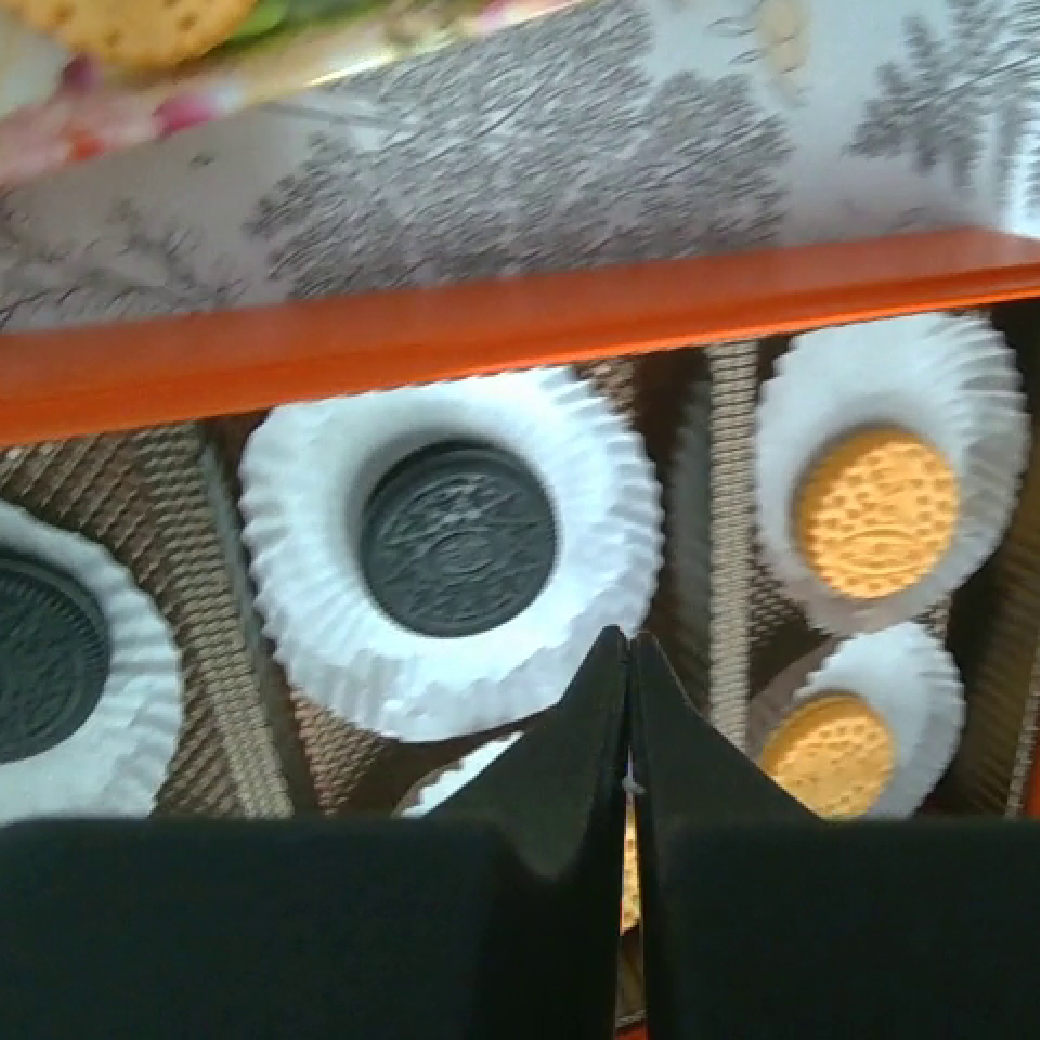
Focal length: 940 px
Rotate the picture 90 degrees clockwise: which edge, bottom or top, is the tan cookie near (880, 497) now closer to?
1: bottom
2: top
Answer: 1
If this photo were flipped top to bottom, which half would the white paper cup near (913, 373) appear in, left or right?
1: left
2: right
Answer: 2
